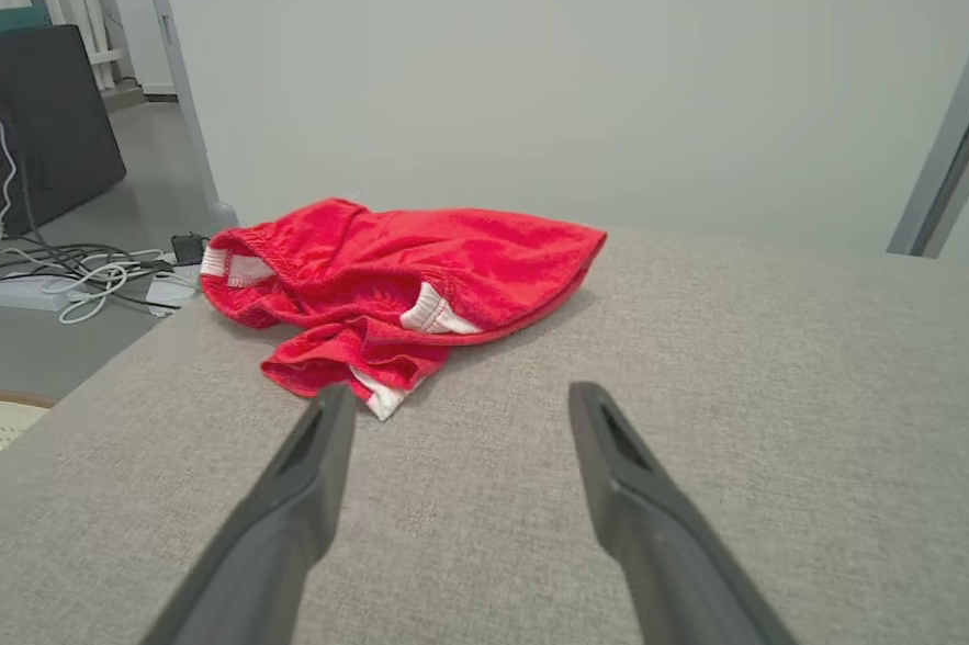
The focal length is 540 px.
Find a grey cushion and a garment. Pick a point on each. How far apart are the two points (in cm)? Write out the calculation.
Grey cushion: at (900, 411), depth ~ 23.8 cm
Garment: at (403, 283), depth ~ 26.5 cm
Gap in the image plane ~ 23.7 cm
Depth gap = 26.5 - 23.8 = 2.7 cm
Distance = sqrt(gap in the image plane**2 + depth gap**2) = sqrt(23.7**2 + 2.7**2) = 23.9 cm
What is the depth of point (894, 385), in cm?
25.3
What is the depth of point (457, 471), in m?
0.223
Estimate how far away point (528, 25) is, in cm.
62.2
